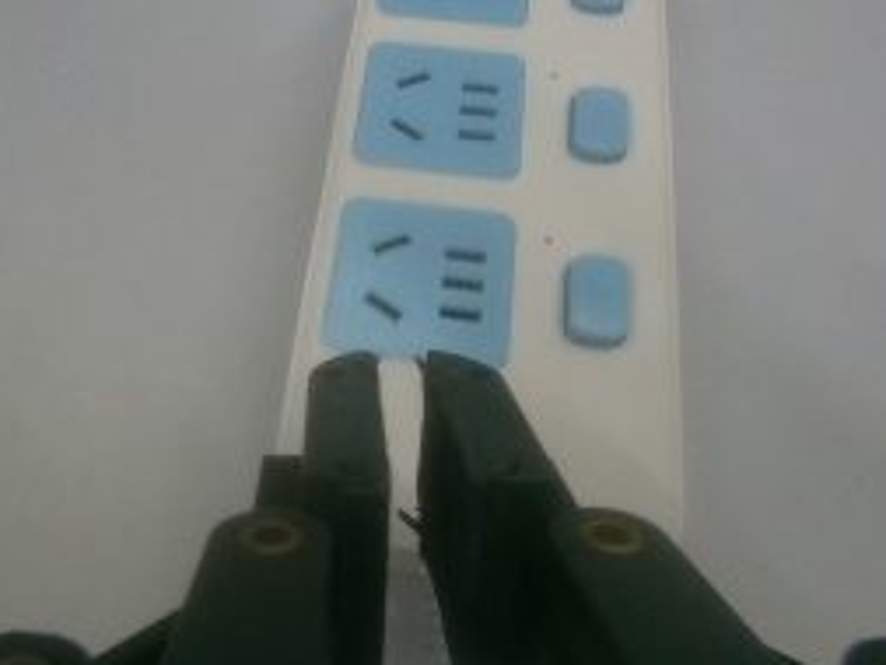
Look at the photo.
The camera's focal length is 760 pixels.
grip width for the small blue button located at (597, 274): 0.012 meters.
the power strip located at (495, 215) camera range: 0.152 meters.
